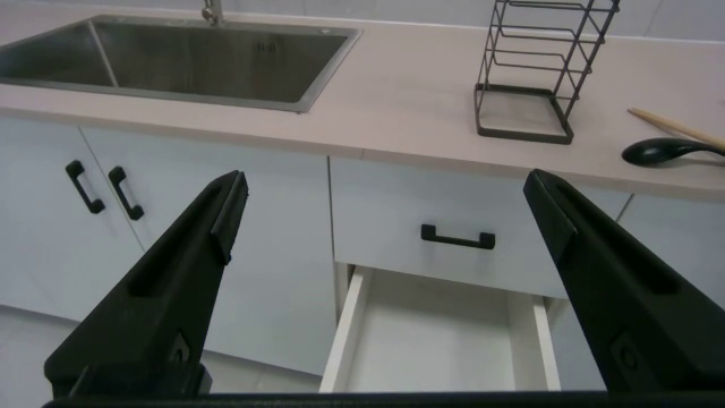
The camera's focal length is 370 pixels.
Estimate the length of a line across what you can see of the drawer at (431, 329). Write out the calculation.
True size ≈ 33.0 cm
Endpoints: (338, 329), (548, 329)
Size in pixels = 548 - 338 = 210 px
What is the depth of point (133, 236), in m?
0.69
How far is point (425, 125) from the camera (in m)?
0.51
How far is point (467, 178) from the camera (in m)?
0.47
